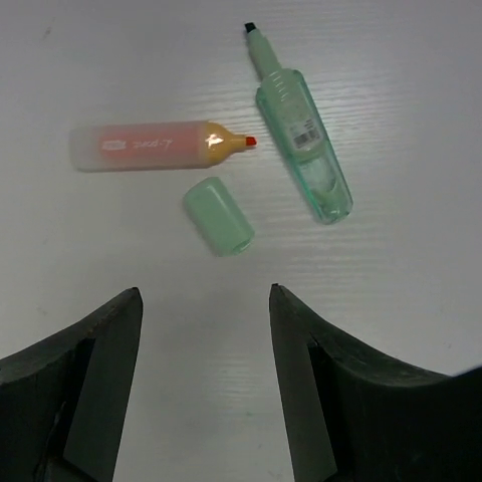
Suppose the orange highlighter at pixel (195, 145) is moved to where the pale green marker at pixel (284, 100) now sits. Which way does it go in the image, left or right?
Right.

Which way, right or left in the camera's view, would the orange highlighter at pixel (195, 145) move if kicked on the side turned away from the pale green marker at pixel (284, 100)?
Right.

